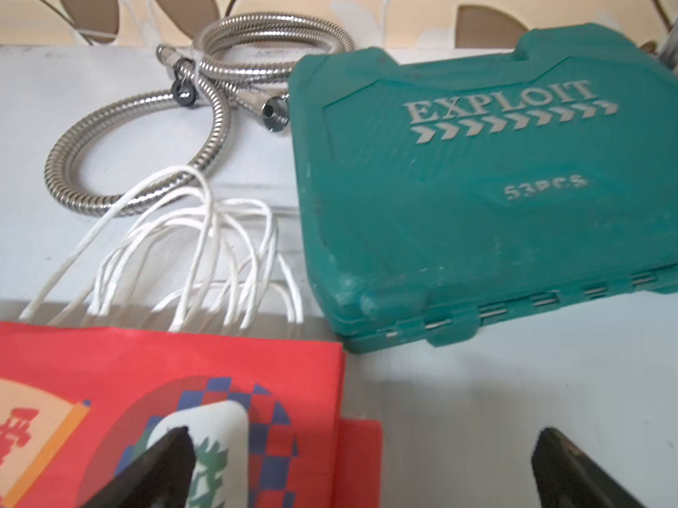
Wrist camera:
In terms of distance from the camera, by what margin does the tool case at column 523, row 174 exceed the point at column 122, row 502?
A: 140 mm
B: 352 mm
C: 88 mm
D: 222 mm
C
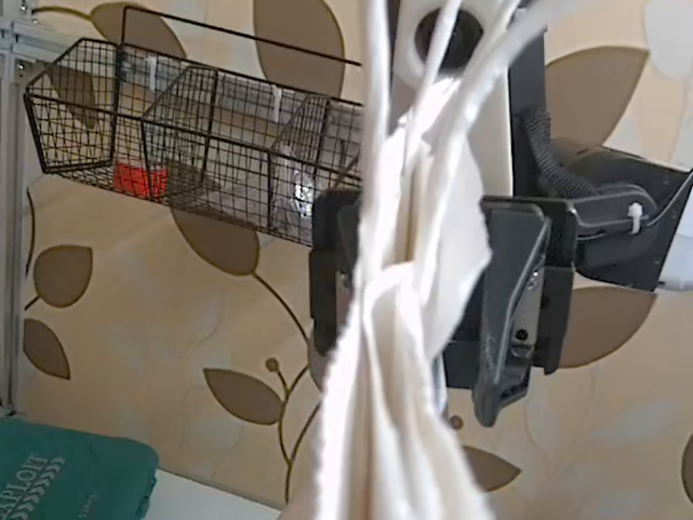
In terms of distance from the camera, by what margin does the point at column 42, row 204 exceed the green tool case at column 9, row 512?
A: 137 mm
B: 1293 mm
C: 290 mm
D: 612 mm
C
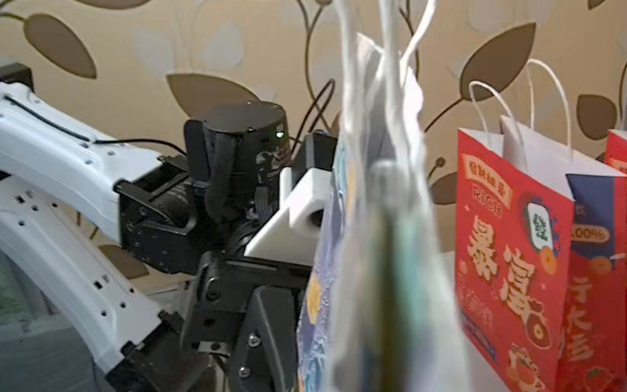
In terms of distance from the camera, by what margin does the point at column 21, row 384 exceed the point at column 463, row 248?
A: 236 mm
B: 121 mm
B
